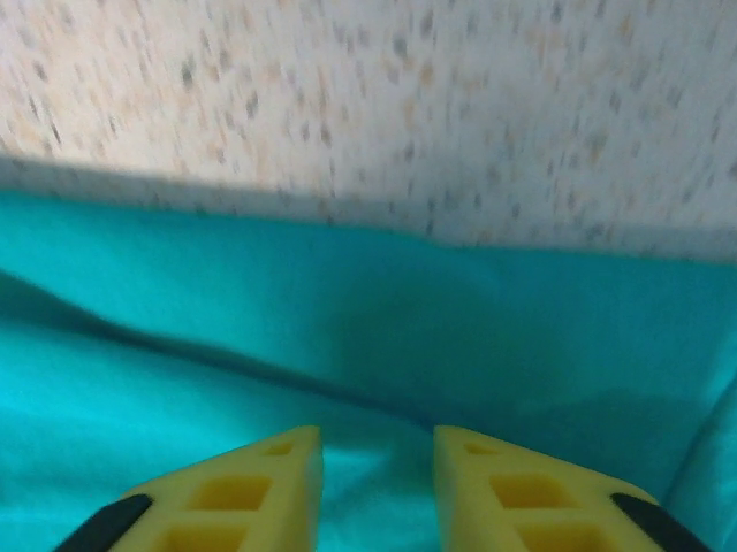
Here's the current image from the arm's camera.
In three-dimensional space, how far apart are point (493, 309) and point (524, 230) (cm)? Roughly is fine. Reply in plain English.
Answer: The distance separating point (493, 309) and point (524, 230) is roughly 2 centimetres.
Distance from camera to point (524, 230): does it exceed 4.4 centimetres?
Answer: Yes
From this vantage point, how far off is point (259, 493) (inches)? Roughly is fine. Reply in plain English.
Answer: The distance between the lens and point (259, 493) is 3 inches.
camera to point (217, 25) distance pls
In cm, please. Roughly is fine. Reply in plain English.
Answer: The camera is separated from point (217, 25) by 10 centimetres.
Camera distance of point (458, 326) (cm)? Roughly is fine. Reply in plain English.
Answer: The estimated depth of point (458, 326) from the camera is 10 centimetres.
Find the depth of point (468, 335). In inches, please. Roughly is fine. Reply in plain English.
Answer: Seen from the camera, point (468, 335) lies at a depth of 4 inches.
